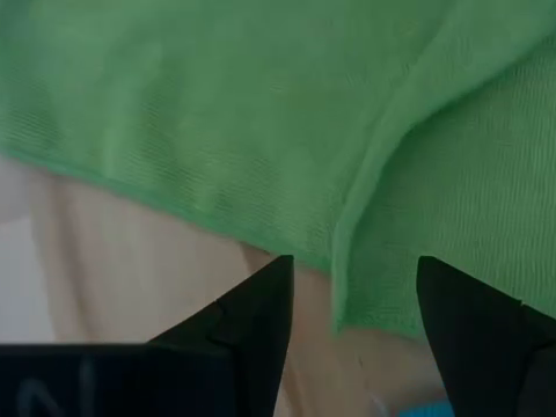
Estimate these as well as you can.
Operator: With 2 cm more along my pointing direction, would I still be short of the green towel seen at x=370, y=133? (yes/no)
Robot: Yes
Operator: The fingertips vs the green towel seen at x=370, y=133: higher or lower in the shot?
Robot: Lower
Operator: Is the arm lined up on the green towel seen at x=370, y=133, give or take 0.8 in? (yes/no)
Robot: No
